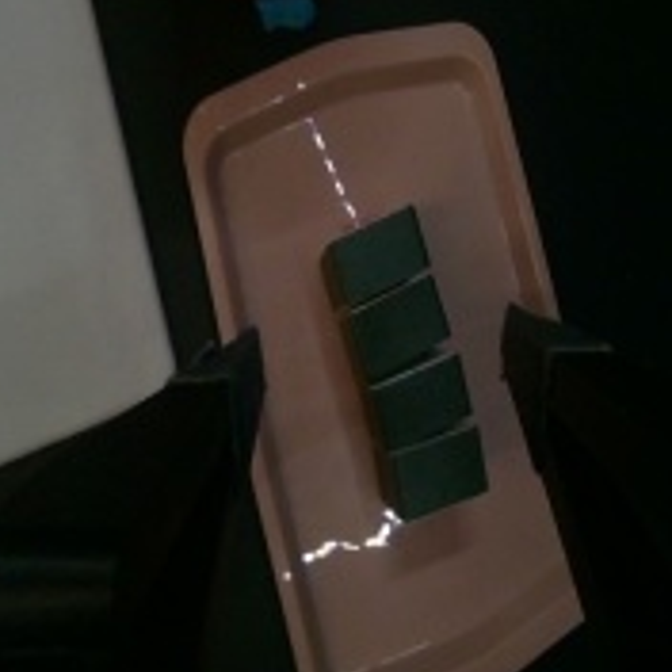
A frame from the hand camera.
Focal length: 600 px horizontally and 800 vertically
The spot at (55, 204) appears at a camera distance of 25.6 cm.
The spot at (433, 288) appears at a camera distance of 25.3 cm.
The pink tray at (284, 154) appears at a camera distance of 27.4 cm.
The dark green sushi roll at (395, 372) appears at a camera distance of 24.9 cm.
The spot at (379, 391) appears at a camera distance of 24.6 cm.
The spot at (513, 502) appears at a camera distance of 28.7 cm.
